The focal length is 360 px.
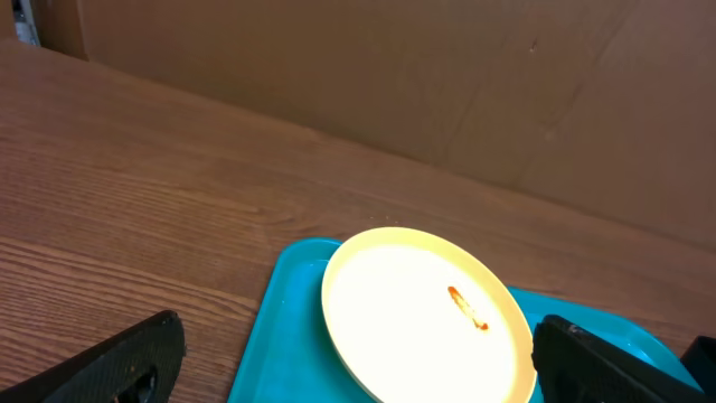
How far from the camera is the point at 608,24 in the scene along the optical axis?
0.50 m

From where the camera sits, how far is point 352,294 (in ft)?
1.01

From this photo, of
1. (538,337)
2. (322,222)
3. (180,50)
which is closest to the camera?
(538,337)

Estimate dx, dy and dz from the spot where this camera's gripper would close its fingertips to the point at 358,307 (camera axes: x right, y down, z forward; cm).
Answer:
(0.1, 5.3, 20.6)

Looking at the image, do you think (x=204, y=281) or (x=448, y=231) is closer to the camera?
(x=204, y=281)

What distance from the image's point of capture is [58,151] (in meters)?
0.37

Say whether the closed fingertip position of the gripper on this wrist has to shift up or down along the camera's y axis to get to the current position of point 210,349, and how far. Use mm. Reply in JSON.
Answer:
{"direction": "down", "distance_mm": 67}

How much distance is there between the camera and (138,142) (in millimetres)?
425

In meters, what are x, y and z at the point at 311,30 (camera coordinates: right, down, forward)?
(-0.070, -0.254, 0.535)

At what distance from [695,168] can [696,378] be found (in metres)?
0.43

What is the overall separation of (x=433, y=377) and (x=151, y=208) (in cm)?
29.2

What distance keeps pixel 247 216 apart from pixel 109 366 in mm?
315

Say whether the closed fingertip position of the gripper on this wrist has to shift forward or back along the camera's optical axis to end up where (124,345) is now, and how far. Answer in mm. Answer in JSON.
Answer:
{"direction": "back", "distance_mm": 22}

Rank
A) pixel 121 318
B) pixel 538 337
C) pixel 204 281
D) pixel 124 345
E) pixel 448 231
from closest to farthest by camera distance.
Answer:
pixel 124 345 → pixel 538 337 → pixel 121 318 → pixel 204 281 → pixel 448 231

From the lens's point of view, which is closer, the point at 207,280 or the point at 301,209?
the point at 207,280

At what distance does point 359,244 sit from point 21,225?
27.3cm

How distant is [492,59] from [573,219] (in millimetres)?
309

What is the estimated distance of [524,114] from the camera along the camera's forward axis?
0.58 metres

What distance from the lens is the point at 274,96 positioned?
59.9cm

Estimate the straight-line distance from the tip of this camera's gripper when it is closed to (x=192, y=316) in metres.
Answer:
0.21

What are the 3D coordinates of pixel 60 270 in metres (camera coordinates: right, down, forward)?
(-0.218, 0.049, 0.262)

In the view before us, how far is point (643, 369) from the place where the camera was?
0.07m

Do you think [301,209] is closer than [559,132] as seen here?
Yes

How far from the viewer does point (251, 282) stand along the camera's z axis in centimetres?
30.6

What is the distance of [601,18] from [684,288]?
41.4 centimetres

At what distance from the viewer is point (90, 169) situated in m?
0.36

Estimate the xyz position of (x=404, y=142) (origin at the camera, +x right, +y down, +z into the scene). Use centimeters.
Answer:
(7.8, -10.3, 62.3)
